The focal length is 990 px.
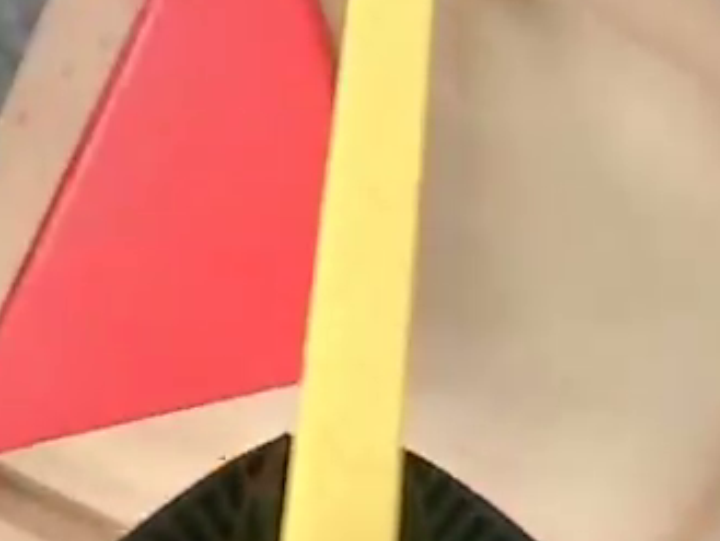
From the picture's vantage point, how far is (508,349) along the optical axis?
13.6 centimetres

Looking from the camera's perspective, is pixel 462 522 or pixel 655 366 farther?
pixel 655 366

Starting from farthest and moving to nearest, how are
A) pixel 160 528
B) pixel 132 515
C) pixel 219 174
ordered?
pixel 132 515, pixel 219 174, pixel 160 528

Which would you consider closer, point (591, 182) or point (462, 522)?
point (462, 522)

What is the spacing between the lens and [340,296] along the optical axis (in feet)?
0.314

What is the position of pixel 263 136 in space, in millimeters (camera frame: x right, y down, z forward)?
(-12, -16, 121)

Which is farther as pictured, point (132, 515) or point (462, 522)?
point (132, 515)

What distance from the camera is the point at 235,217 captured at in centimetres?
12.5

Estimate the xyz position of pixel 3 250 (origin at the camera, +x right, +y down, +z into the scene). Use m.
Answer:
(-0.045, -0.002, 0.128)

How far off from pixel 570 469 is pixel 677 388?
19 mm

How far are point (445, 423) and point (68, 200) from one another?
2.35 inches

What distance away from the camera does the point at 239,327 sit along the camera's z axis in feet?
0.427

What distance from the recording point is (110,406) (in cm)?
13.5

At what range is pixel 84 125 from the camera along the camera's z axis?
122 mm

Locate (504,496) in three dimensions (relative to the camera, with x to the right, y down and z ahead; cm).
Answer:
(2.1, 3.3, 14.6)

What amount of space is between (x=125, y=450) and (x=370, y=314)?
0.064 meters

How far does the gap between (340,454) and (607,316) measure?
0.182 feet

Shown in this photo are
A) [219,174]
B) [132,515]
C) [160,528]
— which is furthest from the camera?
[132,515]

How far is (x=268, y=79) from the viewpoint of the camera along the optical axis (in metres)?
0.119

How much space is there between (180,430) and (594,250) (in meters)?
0.063

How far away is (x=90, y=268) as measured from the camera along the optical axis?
128mm

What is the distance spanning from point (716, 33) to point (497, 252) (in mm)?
37

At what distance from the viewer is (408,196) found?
0.320 feet
